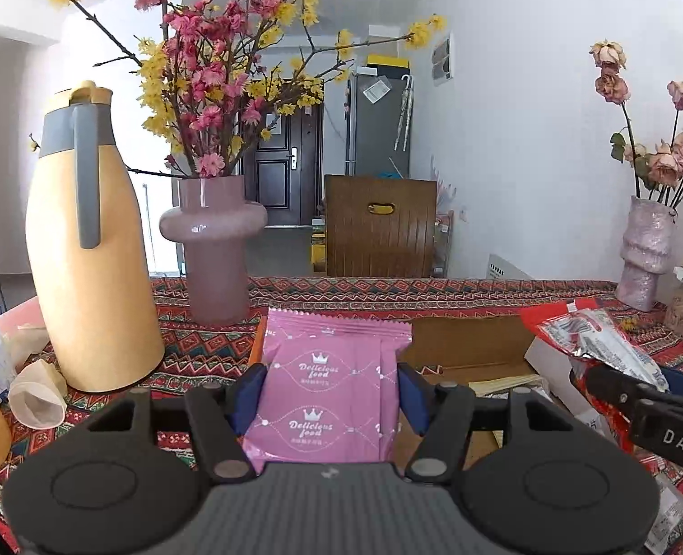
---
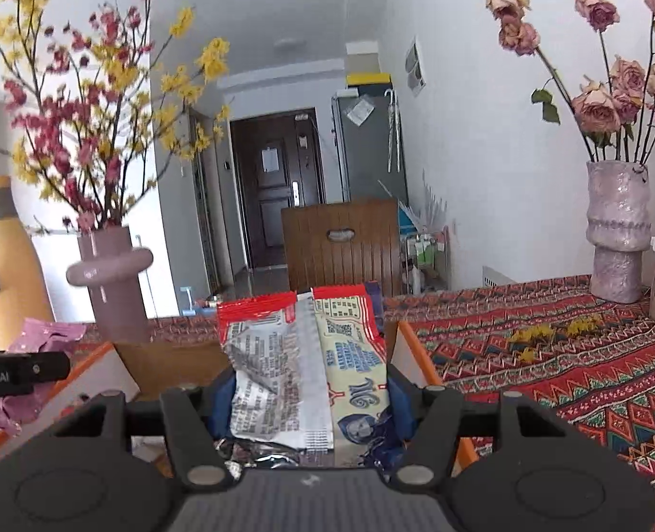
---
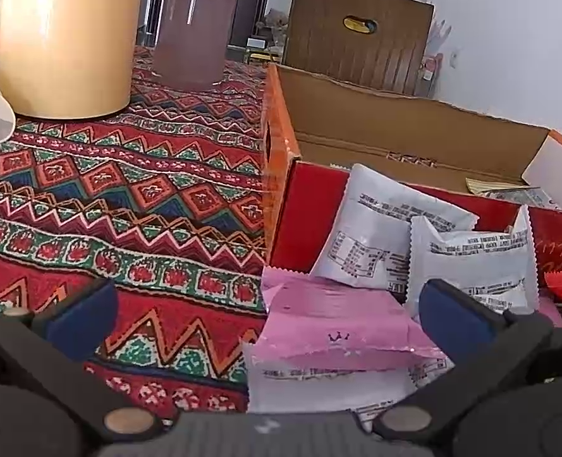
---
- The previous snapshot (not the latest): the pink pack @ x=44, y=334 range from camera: 174 millimeters
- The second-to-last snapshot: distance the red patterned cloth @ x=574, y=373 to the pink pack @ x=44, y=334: 468 millimeters
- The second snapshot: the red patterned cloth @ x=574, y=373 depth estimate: 296 millimeters
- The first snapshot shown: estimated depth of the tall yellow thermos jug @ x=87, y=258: 238 millimeters
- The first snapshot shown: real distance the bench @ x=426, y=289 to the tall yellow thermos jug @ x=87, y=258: 522 millimeters
